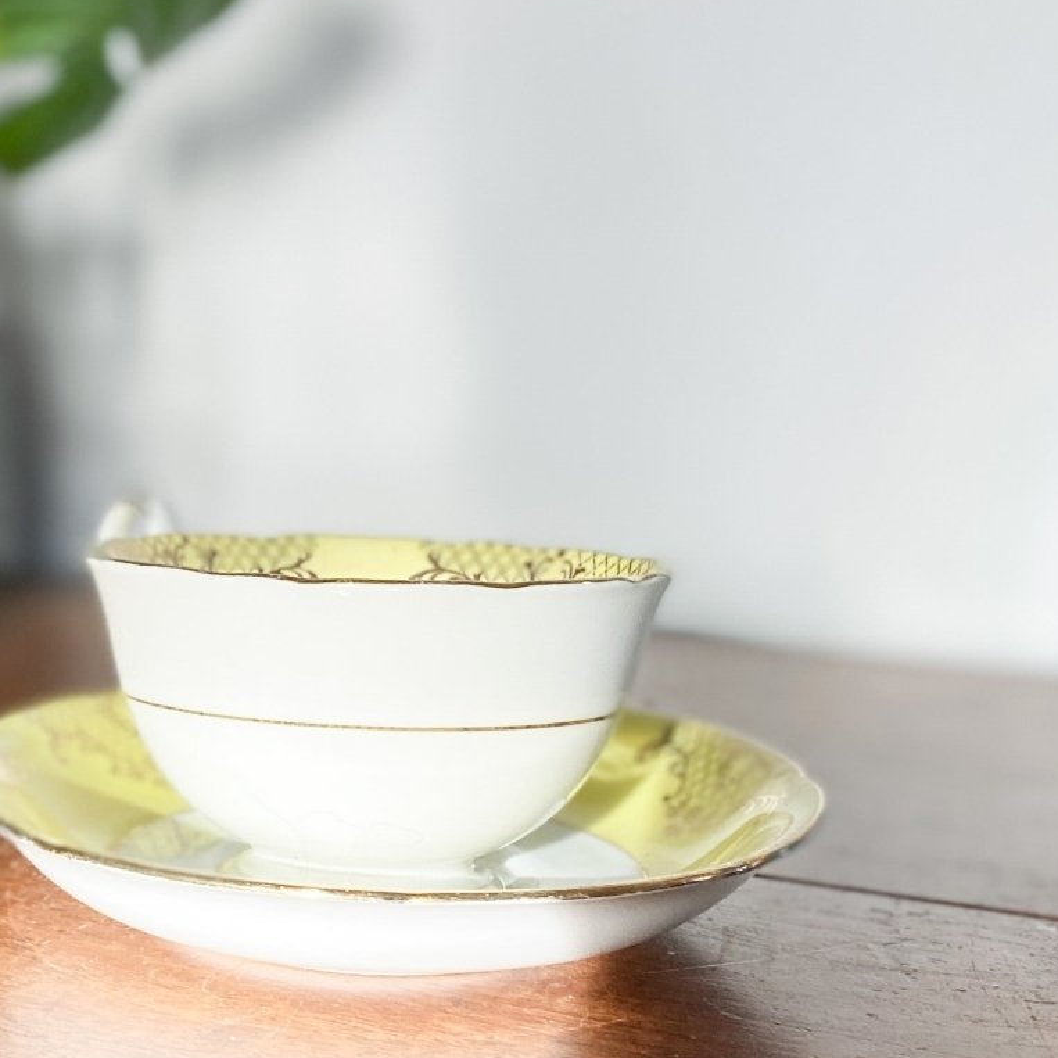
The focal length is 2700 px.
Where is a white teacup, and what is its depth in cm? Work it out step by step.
Location: (375, 687)
Edges: (119, 669), (626, 692)
Apparent span = sqrt((626 - 119)^2 + (692 - 669)^2) = 508 px
Physical span: about 8.4 cm
Distance = focal length * physical span / apparent span = 2700 * 8.4 / 508 = 44.6 cm
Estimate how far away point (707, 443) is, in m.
0.840
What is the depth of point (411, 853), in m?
0.465
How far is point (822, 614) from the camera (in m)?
0.835
